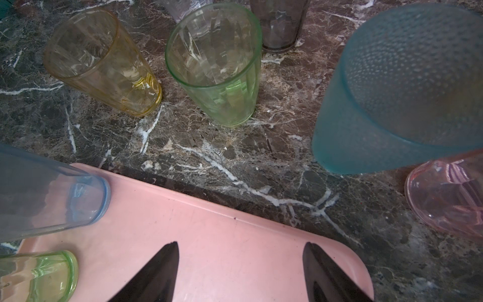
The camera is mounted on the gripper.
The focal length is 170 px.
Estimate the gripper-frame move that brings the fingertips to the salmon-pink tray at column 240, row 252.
0.1 inches right, 3.0 inches down and 2.1 inches forward.

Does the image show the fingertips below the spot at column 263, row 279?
No.

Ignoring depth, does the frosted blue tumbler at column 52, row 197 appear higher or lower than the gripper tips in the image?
Higher.

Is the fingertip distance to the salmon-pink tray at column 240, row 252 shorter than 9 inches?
Yes.

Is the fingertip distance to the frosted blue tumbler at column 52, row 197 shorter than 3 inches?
No.

